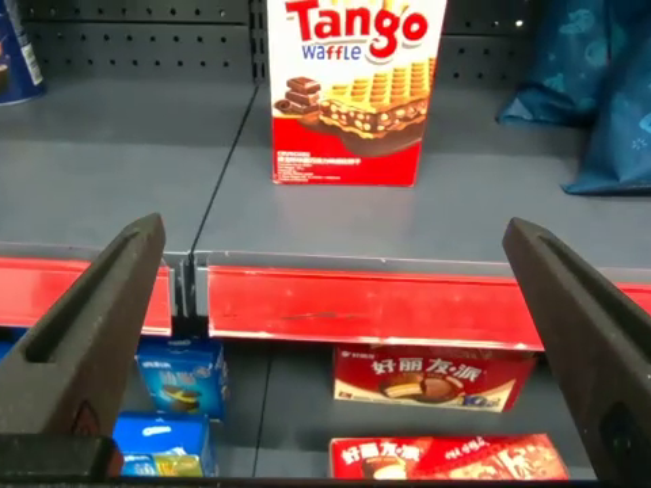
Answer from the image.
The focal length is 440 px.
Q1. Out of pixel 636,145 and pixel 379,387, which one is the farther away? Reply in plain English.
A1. Pixel 379,387, by depth.

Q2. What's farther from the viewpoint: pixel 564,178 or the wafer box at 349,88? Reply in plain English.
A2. The more distant is pixel 564,178.

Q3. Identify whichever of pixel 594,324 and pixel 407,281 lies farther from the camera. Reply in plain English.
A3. Pixel 407,281 is deeper.

